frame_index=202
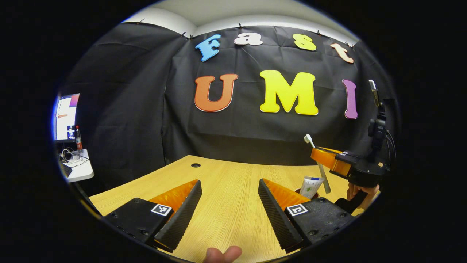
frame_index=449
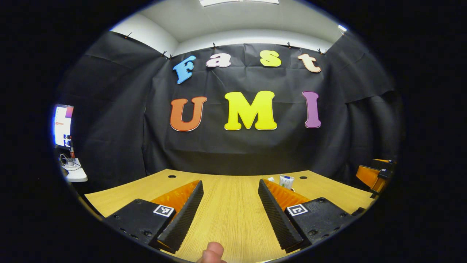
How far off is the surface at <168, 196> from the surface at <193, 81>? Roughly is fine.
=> 0.66 meters.
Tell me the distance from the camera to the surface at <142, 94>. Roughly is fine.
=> 0.58 meters.
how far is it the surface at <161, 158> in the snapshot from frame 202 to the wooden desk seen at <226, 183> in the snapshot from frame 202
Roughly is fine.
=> 0.57 meters.
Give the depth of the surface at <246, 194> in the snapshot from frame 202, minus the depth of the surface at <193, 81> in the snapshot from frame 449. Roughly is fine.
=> -0.20 meters.
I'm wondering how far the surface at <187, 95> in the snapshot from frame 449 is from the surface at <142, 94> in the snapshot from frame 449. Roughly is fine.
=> 0.37 meters.
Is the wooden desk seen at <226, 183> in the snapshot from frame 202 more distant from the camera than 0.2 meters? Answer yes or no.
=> Yes.
